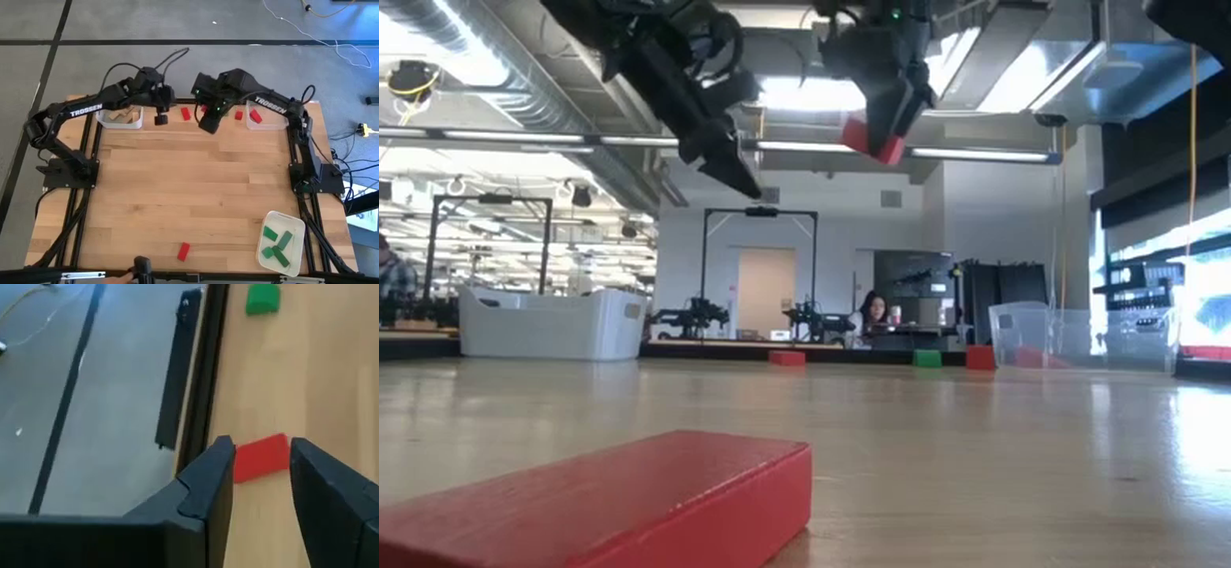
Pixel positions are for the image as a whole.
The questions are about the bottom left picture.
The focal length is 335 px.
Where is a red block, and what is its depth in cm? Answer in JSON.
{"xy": [260, 458], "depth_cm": 30.6}
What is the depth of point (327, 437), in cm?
30.4
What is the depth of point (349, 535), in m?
0.063
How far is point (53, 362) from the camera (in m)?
1.862
